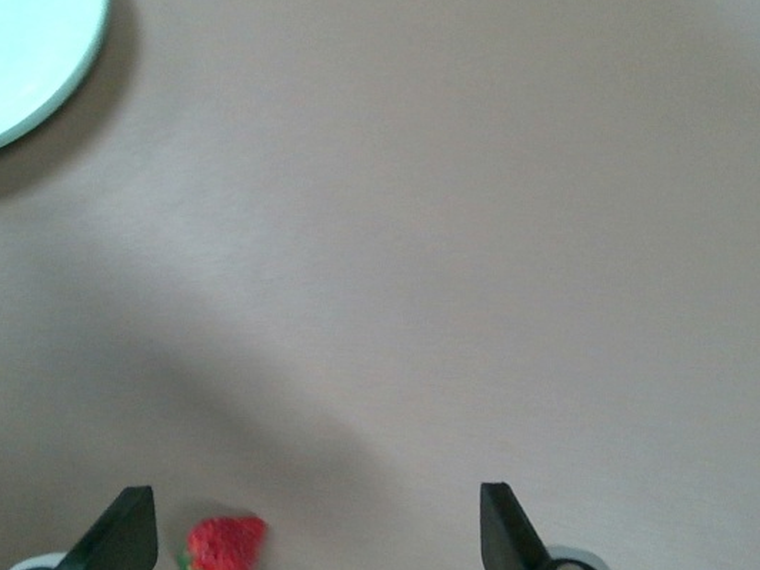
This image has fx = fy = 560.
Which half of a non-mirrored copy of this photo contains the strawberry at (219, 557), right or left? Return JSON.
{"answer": "left"}
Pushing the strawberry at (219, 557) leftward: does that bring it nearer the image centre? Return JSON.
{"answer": "no"}
